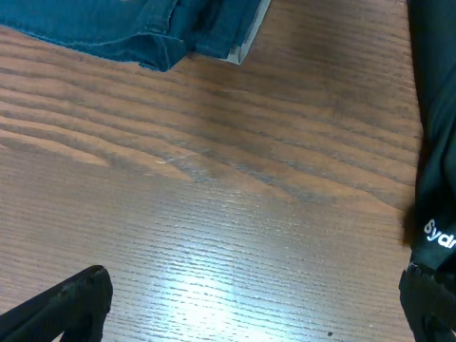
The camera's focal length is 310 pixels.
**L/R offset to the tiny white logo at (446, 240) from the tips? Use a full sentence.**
In the left-right direction, the tiny white logo at (446, 240) is displaced from the claw by 12.0 centimeters right.

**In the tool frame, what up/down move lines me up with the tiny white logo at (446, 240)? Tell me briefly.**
Go 5.2 centimeters down.

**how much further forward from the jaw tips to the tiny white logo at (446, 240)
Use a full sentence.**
Ignoring sideways offset, the tiny white logo at (446, 240) is ahead of the fingertips along the gripper's axis by 8.4 centimeters.

